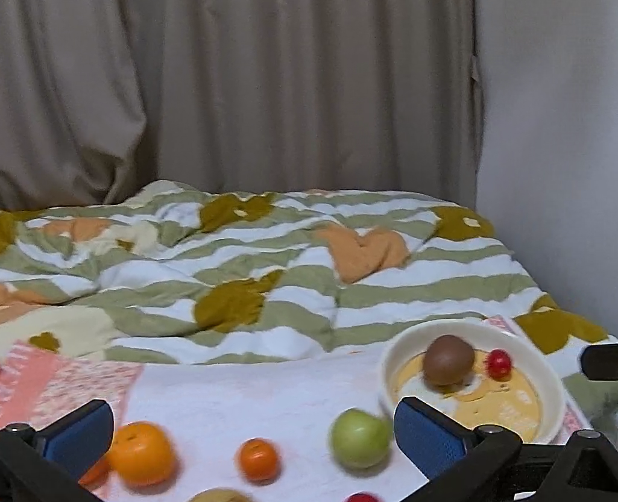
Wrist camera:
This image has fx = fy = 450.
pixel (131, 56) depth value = 47.6 in.
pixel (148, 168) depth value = 56.7 in.
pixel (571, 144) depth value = 38.6 in.
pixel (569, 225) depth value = 40.5 in.
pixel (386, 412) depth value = 16.6 in.
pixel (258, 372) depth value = 18.9 in.
